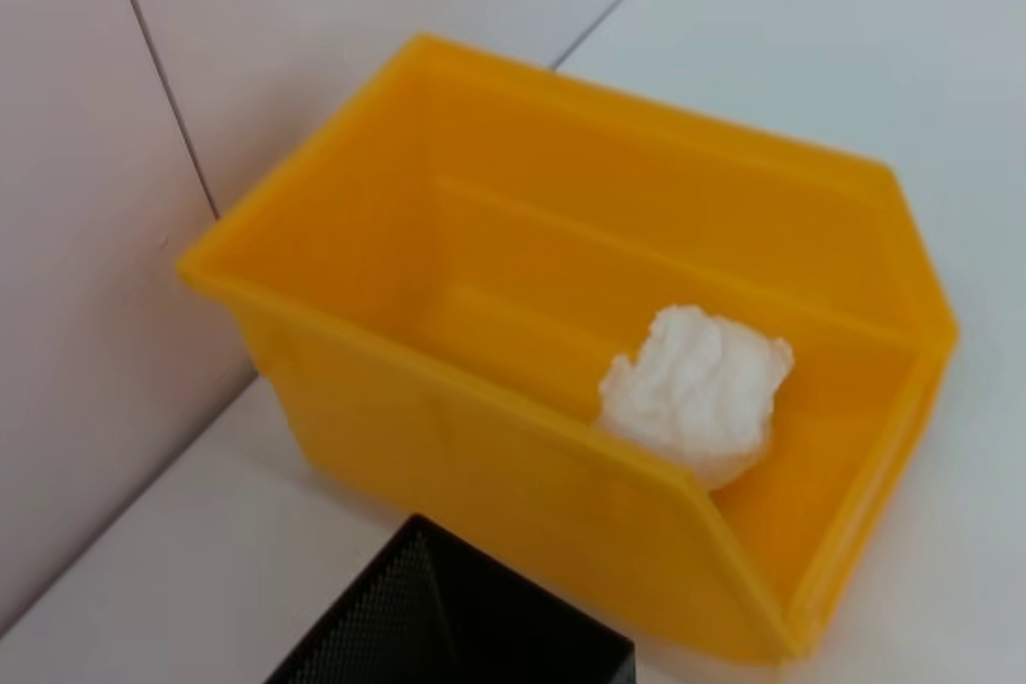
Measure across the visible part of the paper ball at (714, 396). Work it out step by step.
Physical size ≈ 5.2 cm
Edges: (637, 354), (769, 427)
Size in pixels = sqrt((769 - 637)^2 + (427 - 354)^2) = 151 px
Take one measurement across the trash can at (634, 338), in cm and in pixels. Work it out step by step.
Physical size ≈ 23.0 cm
Edges: (280, 167), (903, 468)
Size in pixels = sqrt((903 - 280)^2 + (468 - 167)^2) = 692 px
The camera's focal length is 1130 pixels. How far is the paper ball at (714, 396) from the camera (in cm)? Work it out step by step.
Depth = focal length * physical size / size in pixels = 1130 * 5.2 / 151 = 38.9 cm
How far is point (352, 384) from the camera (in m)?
0.358
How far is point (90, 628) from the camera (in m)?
0.413
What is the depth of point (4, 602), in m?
0.420
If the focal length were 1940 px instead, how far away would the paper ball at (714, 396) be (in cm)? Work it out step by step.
Depth = focal length * physical size / size in pixels = 1940 * 5.2 / 151 = 66.8 cm
